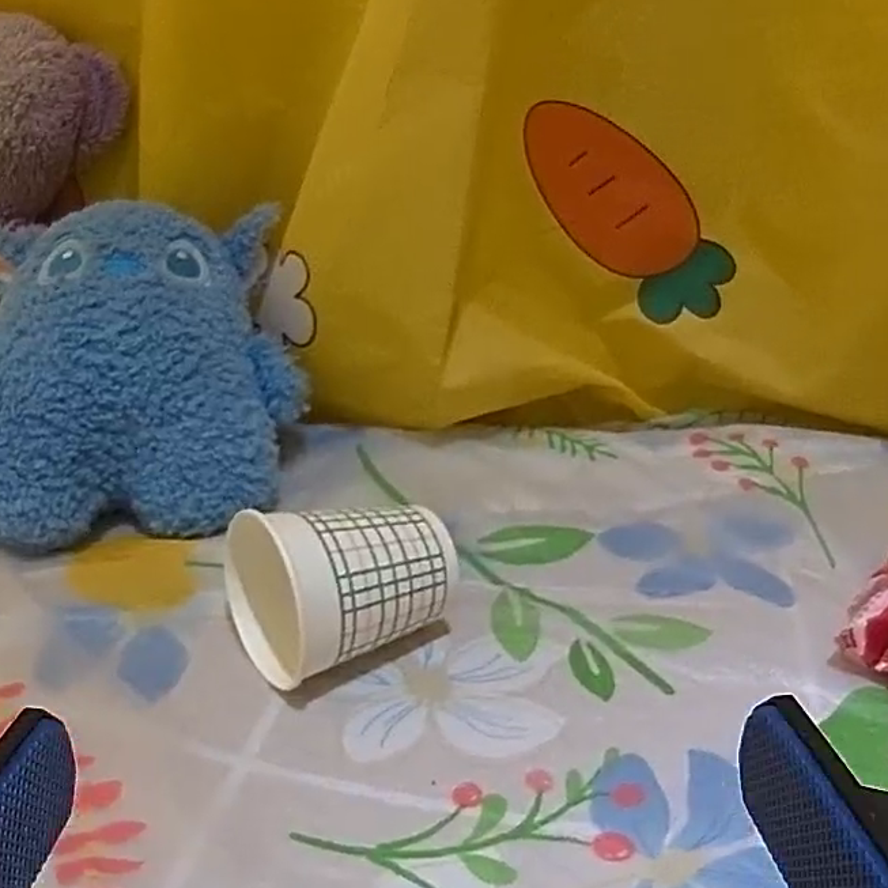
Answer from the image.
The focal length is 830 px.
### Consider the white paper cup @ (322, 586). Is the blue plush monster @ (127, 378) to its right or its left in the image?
left

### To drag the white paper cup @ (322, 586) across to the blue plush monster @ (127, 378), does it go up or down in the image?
up

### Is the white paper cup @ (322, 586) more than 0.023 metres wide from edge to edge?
yep

